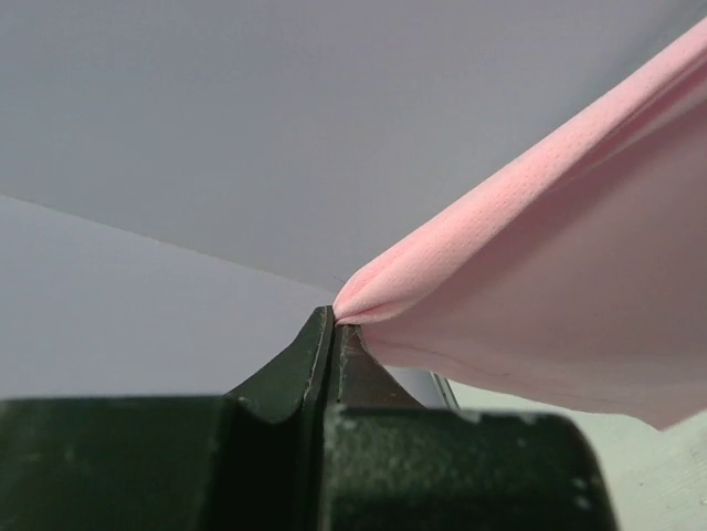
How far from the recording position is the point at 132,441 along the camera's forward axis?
0.03m

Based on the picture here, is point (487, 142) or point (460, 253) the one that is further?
point (487, 142)

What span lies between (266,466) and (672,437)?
57.8cm

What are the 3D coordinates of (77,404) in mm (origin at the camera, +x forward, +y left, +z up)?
(34, 22, -11)

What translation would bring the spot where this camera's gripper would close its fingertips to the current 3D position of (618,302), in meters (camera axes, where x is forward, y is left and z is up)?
(0.039, -0.122, 0.003)

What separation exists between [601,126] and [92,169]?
0.61 m

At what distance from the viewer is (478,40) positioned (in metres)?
0.55

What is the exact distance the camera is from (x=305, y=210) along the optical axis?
679mm

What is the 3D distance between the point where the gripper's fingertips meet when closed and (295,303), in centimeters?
59.9

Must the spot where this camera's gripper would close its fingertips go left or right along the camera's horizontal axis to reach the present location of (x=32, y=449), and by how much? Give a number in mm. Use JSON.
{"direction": "left", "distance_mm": 19}

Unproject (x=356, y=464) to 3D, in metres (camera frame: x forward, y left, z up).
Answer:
(0.031, 0.000, -0.014)

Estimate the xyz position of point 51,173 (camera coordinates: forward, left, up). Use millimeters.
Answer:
(546, 381, 124)

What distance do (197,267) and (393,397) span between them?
63.1 cm

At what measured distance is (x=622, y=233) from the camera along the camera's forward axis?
6.32 inches

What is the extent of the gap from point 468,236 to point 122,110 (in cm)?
53.4

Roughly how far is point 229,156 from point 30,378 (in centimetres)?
34.2

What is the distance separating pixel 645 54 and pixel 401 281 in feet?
2.37

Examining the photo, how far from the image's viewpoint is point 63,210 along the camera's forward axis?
0.58 m

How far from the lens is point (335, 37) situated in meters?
0.51

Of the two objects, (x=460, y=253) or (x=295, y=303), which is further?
(x=295, y=303)

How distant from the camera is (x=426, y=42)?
21.18 inches

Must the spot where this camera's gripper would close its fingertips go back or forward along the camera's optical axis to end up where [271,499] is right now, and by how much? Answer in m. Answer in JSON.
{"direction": "back", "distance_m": 0.095}

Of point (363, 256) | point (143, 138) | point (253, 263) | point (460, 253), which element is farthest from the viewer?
point (363, 256)

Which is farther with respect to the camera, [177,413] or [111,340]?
[111,340]

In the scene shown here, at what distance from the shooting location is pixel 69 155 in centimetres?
53.6

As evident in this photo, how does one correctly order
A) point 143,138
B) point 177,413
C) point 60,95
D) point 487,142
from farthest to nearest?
point 487,142
point 143,138
point 60,95
point 177,413

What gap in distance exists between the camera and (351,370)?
9.2 cm
